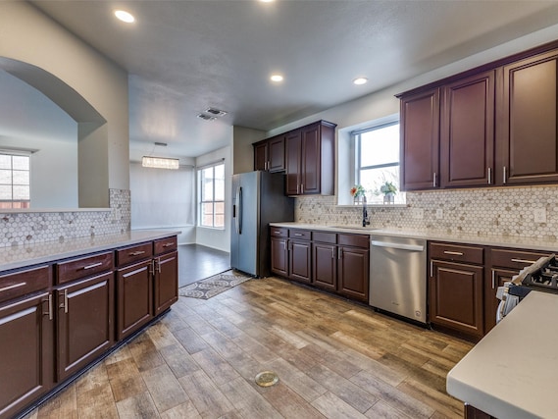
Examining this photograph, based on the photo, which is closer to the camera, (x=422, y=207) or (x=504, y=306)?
(x=504, y=306)

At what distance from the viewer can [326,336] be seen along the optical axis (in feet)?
8.19

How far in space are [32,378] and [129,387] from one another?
527 mm

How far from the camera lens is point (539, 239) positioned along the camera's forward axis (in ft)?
7.42

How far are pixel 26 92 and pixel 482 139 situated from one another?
5.53 meters

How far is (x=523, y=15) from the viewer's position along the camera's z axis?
2.12 m

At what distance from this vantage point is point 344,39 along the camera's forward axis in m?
2.50

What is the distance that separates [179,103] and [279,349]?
3.69 meters

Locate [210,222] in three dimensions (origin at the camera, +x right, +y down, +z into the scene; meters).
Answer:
(-2.00, 0.37, 8.05)

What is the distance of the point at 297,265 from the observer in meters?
4.04

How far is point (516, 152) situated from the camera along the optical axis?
2.21 metres

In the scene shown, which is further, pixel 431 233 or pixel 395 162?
pixel 395 162

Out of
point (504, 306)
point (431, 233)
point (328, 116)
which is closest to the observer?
point (504, 306)

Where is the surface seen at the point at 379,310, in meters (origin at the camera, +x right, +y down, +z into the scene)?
(1.12, 1.13, 2.99)

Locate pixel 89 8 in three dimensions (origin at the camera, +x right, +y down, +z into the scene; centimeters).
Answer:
(-148, -157, 218)

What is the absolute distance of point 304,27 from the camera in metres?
2.36

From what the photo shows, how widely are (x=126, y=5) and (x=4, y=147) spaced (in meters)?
5.85

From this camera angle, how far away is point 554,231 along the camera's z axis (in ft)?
7.32

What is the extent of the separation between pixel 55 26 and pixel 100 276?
211cm

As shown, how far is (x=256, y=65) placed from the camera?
3018 millimetres

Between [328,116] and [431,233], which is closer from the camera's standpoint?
[431,233]

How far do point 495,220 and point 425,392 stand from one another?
70.0 inches

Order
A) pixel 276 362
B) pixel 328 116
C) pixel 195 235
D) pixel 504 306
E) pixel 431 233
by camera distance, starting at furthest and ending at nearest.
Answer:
1. pixel 195 235
2. pixel 328 116
3. pixel 431 233
4. pixel 276 362
5. pixel 504 306
